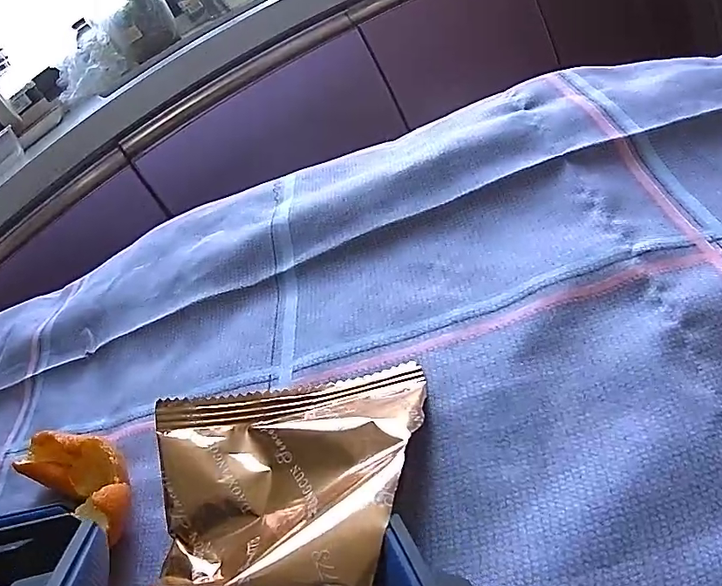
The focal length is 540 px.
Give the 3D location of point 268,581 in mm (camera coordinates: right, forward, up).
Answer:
(-18, 102, -62)

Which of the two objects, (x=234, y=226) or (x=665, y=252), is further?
(x=234, y=226)

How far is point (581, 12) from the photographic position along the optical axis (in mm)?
822

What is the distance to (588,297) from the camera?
0.165m

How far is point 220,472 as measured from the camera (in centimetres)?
13.3

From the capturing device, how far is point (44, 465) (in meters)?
0.180

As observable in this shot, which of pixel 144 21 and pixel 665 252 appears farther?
pixel 144 21

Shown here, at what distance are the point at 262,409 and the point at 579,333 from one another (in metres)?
0.099

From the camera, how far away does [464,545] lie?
4.73 inches

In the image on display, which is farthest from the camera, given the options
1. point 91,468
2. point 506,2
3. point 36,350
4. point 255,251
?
point 506,2

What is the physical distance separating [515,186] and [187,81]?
19.50 inches

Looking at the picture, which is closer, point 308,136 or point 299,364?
point 299,364

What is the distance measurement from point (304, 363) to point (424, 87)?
25.08 inches

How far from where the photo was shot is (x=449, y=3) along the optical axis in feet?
2.314

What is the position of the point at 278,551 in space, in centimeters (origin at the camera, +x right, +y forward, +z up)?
(-1.7, 10.7, -5.7)

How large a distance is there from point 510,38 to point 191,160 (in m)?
0.536

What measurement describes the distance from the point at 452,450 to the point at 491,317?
5.2cm

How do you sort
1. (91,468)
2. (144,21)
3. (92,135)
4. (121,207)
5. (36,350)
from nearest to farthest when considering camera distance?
(91,468)
(36,350)
(92,135)
(121,207)
(144,21)

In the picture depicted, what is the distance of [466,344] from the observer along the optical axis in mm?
172

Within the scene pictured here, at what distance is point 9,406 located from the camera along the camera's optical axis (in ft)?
0.868

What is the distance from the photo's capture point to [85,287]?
0.314m

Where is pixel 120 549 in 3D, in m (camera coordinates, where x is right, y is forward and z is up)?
(-0.081, 0.155, -0.088)

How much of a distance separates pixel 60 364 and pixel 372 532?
0.778ft
